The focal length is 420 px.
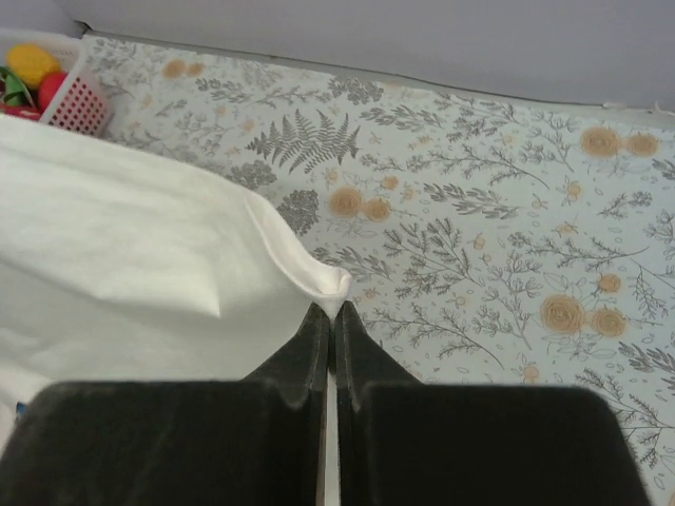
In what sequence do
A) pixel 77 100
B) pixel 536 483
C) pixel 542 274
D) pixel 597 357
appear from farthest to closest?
pixel 77 100 → pixel 542 274 → pixel 597 357 → pixel 536 483

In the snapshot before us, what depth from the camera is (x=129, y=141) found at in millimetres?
620

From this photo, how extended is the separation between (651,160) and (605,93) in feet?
0.31

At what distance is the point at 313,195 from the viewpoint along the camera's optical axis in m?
0.51

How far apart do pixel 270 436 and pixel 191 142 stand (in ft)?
2.02

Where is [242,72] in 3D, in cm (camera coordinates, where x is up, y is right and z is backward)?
(27.8, -14.4, -61.7)

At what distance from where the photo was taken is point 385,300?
1.474ft

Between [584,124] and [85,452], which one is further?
[584,124]

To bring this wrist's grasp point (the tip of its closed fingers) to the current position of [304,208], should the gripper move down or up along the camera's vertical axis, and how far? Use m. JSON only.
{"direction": "up", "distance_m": 0.080}

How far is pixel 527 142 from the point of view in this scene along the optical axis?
0.47 m

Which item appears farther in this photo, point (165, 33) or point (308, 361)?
point (165, 33)

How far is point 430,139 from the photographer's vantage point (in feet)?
1.65

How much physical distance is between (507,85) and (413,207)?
19.5cm

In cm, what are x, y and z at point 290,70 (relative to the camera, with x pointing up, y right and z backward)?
(27.1, -6.8, -59.5)

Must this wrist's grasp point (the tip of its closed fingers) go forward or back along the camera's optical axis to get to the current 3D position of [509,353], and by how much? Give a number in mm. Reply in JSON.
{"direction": "forward", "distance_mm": 254}

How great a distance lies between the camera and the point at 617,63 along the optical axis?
0.43m

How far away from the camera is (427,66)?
0.53 m

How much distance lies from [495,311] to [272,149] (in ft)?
1.13

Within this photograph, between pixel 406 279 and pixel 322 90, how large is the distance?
29.6 centimetres

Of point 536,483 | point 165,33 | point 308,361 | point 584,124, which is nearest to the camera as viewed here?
point 536,483

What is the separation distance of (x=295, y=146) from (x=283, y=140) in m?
0.02

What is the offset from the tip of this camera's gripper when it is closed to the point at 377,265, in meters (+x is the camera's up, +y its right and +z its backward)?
(0.011, 0.045, -0.316)

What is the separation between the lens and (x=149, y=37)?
703 millimetres

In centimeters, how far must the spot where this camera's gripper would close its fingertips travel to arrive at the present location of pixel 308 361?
6.0

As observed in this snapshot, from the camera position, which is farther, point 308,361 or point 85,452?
point 308,361

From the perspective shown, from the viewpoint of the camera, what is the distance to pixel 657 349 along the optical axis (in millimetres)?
376

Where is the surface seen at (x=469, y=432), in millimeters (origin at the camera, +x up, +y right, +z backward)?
(-13, 10, -31)
